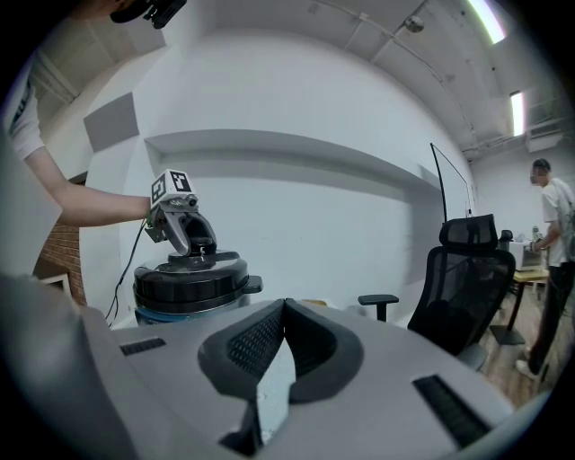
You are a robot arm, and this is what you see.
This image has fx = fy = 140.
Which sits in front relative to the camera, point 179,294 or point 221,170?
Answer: point 179,294
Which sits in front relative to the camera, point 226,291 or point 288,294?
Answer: point 226,291
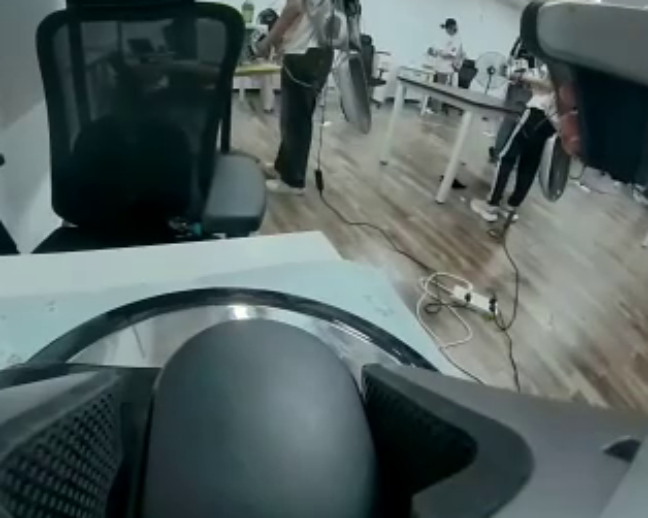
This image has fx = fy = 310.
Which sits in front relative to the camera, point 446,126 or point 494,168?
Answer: point 494,168
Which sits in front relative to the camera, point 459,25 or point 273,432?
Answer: point 273,432
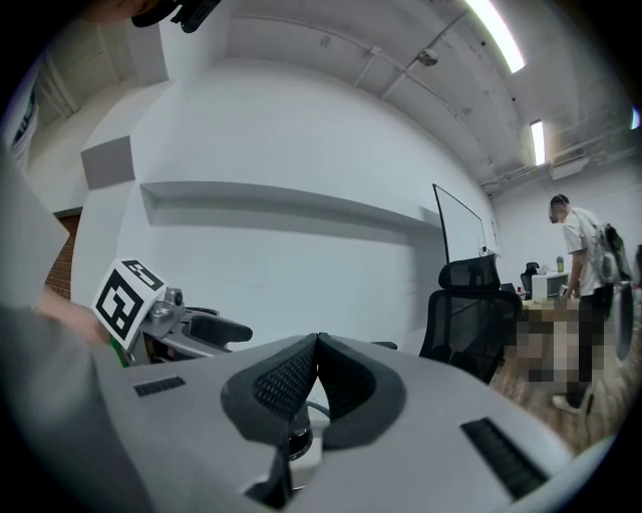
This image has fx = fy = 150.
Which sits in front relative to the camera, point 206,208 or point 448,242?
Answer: point 206,208
